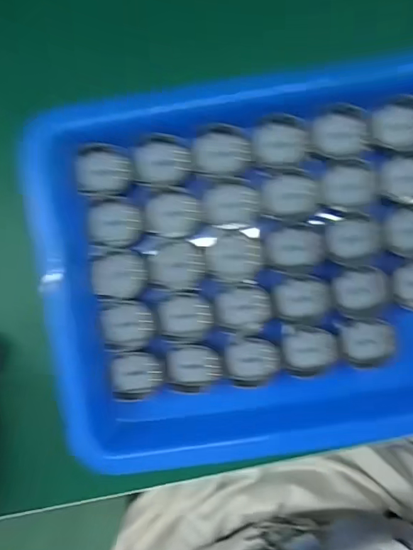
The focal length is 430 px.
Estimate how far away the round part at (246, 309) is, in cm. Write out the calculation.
Opposite edges: (215, 308), (271, 308)
True span: about 2.8 cm
Apparent span = 271 - 215 = 56 px
Distance from the camera = focal length * true span / apparent span = 430 * 2.8 / 56 = 21.5 cm
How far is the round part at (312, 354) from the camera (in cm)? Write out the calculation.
Opposite edges: (281, 350), (338, 350)
True span: about 2.9 cm
Apparent span = 338 - 281 = 57 px
Distance from the camera = focal length * true span / apparent span = 430 * 2.9 / 57 = 21.9 cm
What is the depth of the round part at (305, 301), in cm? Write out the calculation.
Opposite edges: (273, 299), (331, 299)
True span: about 2.9 cm
Apparent span = 331 - 273 = 58 px
Distance from the camera = focal length * true span / apparent span = 430 * 2.9 / 58 = 21.5 cm
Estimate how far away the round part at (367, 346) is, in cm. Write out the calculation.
Opposite edges: (340, 344), (396, 344)
True span: about 2.8 cm
Apparent span = 396 - 340 = 56 px
Distance from the camera = focal length * true span / apparent span = 430 * 2.8 / 56 = 21.5 cm
